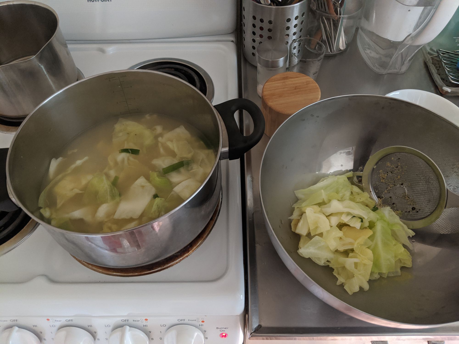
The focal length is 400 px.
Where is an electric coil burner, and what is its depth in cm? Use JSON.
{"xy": [181, 72], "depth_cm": 73.4}
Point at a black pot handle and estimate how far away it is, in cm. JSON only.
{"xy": [234, 130], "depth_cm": 53.6}
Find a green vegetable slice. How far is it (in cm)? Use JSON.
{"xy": [100, 190], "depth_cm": 56.6}
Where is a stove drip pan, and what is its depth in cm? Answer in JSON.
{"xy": [163, 262], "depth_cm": 53.2}
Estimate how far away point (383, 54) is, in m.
0.76
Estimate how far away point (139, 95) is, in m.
0.65
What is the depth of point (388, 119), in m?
0.63
